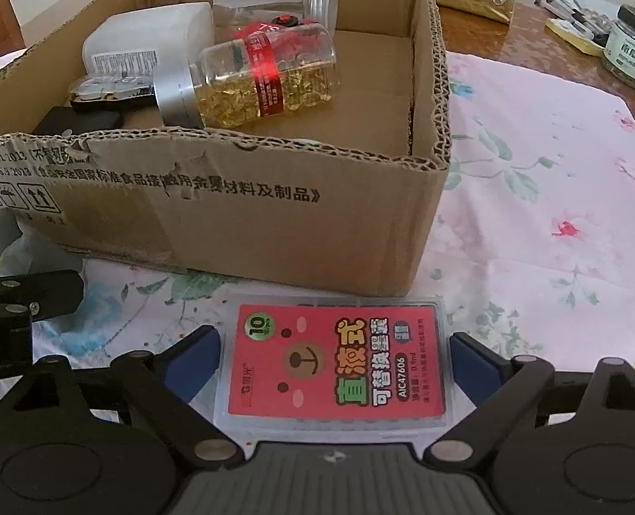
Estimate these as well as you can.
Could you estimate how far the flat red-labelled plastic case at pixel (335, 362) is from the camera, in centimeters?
About 13.6 centimeters

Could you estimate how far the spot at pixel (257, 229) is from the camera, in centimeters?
About 13.5 centimeters

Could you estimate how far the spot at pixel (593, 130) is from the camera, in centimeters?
About 24.2 centimeters

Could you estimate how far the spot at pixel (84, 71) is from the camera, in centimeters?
About 24.0 centimeters

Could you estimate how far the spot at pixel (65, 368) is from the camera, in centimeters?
About 7.9 centimeters

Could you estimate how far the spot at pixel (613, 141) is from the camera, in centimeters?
About 23.6 centimeters

